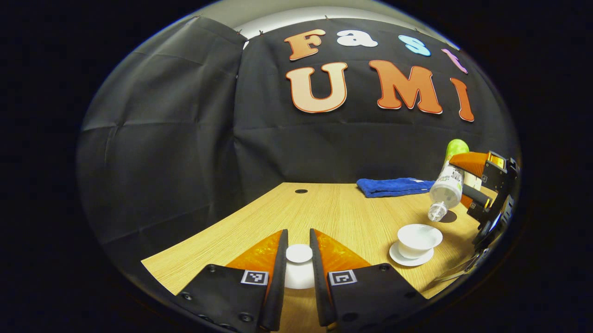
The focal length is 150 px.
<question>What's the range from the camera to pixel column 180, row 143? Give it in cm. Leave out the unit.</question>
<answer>43.6</answer>
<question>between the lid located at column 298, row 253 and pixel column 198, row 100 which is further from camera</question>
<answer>pixel column 198, row 100</answer>
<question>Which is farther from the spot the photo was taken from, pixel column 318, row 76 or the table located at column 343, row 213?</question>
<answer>pixel column 318, row 76</answer>
